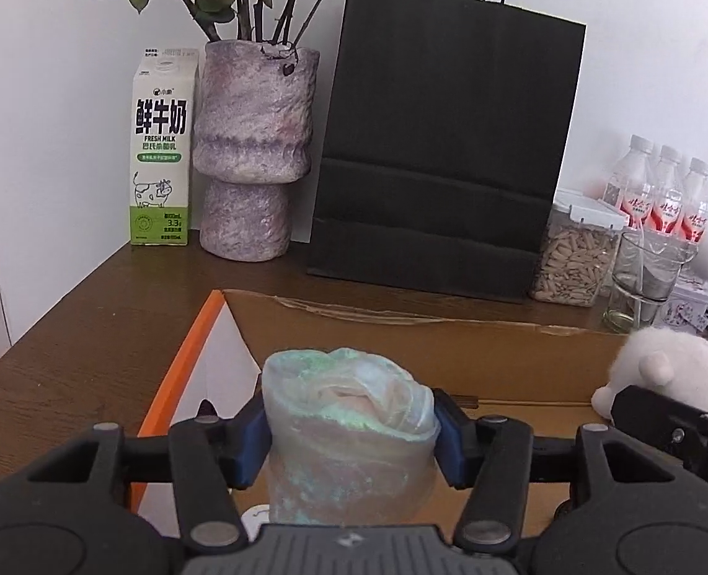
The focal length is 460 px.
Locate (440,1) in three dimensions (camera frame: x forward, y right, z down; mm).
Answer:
(406, 89, -294)

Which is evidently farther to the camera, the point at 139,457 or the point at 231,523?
the point at 139,457

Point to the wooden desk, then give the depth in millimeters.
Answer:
[65, 340], 327 millimeters

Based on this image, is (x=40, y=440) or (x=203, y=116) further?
(x=203, y=116)

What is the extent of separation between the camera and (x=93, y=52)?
0.508 metres

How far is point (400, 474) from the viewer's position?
0.116 m

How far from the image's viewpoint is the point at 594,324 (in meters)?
0.502

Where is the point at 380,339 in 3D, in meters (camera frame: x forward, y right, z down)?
(0.313, 0.018, 0.036)

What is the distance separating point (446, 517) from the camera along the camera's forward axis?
227 millimetres

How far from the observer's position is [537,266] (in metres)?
0.523

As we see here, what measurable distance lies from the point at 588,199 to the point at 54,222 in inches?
30.60

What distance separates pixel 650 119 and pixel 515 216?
0.299 metres

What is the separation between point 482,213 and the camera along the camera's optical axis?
48.1cm

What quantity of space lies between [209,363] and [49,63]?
580 millimetres

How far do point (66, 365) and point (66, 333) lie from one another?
48 mm

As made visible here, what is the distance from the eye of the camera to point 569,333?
31.6cm

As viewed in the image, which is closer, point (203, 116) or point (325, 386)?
point (325, 386)

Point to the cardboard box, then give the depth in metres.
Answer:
(418,347), 0.317 metres

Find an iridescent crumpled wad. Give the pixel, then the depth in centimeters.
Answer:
(347,427), 11.2 centimeters

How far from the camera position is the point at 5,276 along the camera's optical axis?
0.653m

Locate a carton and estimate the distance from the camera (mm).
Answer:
(162,149), 476 mm
